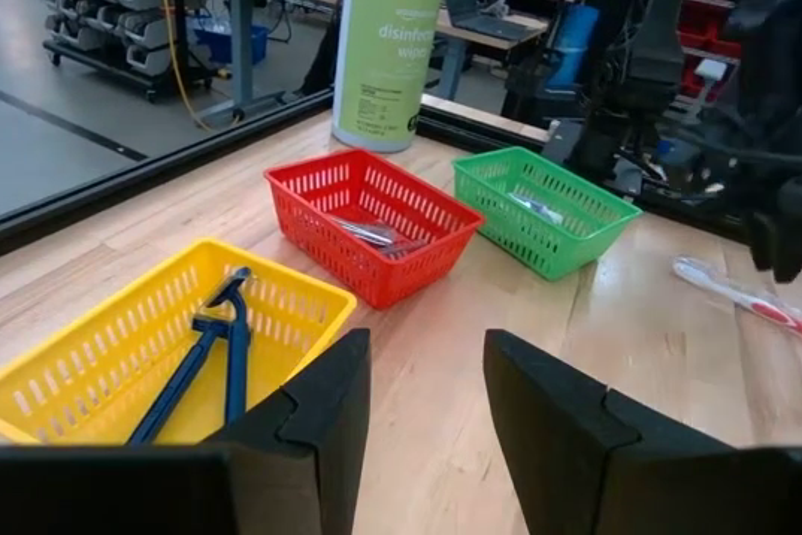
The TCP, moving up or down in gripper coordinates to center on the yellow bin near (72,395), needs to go 86 millimetres down.
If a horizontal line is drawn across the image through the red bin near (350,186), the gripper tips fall below it.
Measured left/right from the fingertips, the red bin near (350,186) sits 46 millimetres to the left.
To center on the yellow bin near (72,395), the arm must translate left.
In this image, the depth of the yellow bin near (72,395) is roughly 242 millimetres.
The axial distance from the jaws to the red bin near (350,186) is 367 millimetres.
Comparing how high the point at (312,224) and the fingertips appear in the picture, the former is higher.
